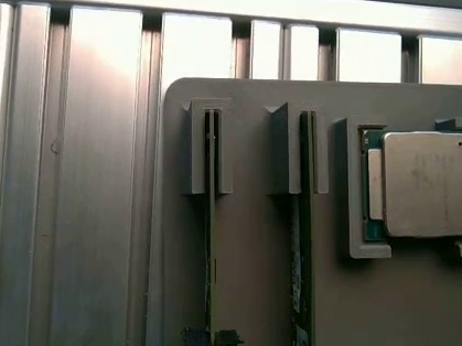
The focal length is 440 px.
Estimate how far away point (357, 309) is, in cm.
18.2
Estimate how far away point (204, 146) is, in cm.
16.0
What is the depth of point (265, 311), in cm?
17.9
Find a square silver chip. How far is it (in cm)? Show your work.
Position in the image: (426, 164)
Endpoints: (427, 132), (427, 237)
Size in pixels = 237 - 132 = 105 px
Actual size ~ 4.2 cm
Distance = focal length * actual size / size in pixels = 440 * 4.2 / 105 = 17.6 cm
